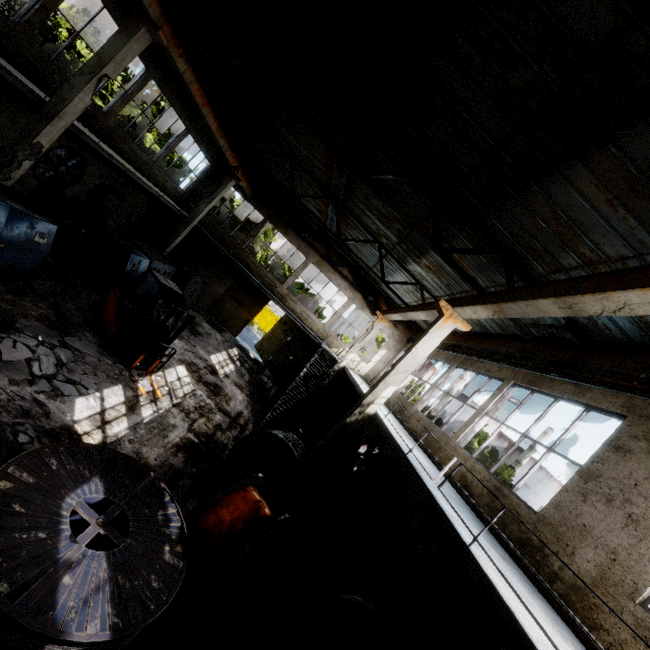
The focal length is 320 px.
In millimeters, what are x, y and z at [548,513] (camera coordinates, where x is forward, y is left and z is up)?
(6145, -4234, -3562)

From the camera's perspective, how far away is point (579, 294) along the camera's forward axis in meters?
4.94

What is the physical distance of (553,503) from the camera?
20.4ft

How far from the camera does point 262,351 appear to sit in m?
24.2

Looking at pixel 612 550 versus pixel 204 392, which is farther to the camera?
pixel 204 392

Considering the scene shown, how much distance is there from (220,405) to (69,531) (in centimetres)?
943

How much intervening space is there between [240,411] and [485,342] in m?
10.5

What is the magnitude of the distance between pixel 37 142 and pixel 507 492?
15.4 metres

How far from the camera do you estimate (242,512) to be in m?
5.18

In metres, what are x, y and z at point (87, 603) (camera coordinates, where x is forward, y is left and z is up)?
(2.69, 1.96, -2.31)

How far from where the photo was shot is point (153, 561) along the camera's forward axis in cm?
340

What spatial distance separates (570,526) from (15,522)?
25.3ft

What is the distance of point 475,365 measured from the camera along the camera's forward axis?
12680 mm

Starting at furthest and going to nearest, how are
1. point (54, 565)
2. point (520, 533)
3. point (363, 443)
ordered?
point (363, 443) → point (520, 533) → point (54, 565)

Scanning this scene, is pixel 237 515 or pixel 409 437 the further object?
pixel 409 437

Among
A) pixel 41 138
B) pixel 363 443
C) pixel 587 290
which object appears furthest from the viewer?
pixel 363 443

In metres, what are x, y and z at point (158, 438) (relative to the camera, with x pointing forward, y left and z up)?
(8.04, 4.11, -2.80)

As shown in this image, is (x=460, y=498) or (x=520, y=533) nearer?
(x=520, y=533)

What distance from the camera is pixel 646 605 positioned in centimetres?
430

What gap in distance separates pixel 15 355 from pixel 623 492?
1136 centimetres

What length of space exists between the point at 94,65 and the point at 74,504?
11.7 meters

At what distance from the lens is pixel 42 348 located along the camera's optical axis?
7055 millimetres

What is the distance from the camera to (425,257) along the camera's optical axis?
12938 millimetres
